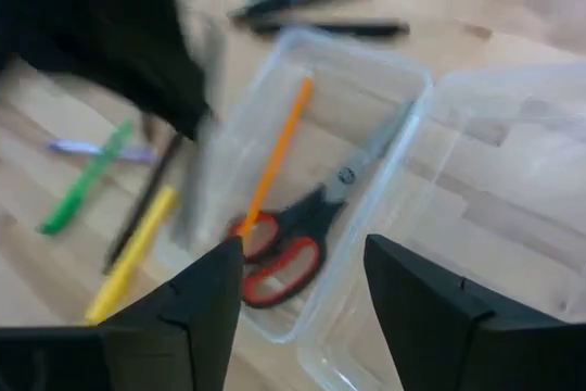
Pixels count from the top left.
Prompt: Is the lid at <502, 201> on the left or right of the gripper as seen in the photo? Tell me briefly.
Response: Right, that's it.

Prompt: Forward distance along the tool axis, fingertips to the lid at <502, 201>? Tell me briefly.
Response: About 4.8 in, forward only.

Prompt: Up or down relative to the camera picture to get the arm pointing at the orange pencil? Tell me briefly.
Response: Camera frame says up.

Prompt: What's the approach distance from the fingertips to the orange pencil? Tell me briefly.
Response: It's 8.4 in.

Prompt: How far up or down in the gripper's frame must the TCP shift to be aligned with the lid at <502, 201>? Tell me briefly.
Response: Go 1.2 in down.

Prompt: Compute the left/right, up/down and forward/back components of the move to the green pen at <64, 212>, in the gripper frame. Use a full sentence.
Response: The gripper should go 8.3 in left, 2.9 in down and 8.1 in forward.

